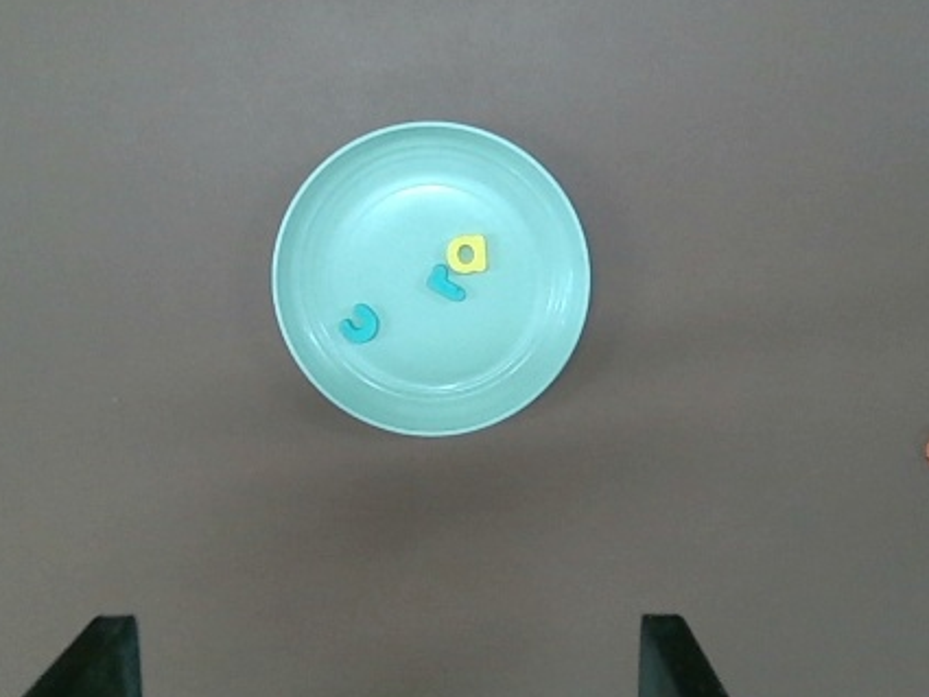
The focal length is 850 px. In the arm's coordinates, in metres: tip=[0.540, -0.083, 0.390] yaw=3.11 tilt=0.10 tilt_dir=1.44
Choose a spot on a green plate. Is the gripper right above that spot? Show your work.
Green plate: pixel (447, 363)
Where the gripper would land: (436, 299)
Error right in the image ≈ 0.006 m
Error up in the image ≈ -0.043 m
Image right, in the arm's axes = (cos(yaw), sin(yaw)) = (cos(3.11), sin(3.11)) = (-1.000, 0.032)
Image up, in the arm's axes = (-sin(yaw), cos(yaw)) = (-0.032, -1.000)
Move = error right × image right + error up × image up = 0.006 × (-1.000, 0.032) + (-0.043) × (-0.032, -1.000) = (-0.005, 0.043) m
New position = tip + move = (0.540, -0.083) + (-0.005, 0.043) = (0.535, -0.040) m
Length of the move = √((-0.005)² + 0.043²) = 0.043 m
Lined up (within 0.02 m)? 0.043 ≥ 0.02, so no
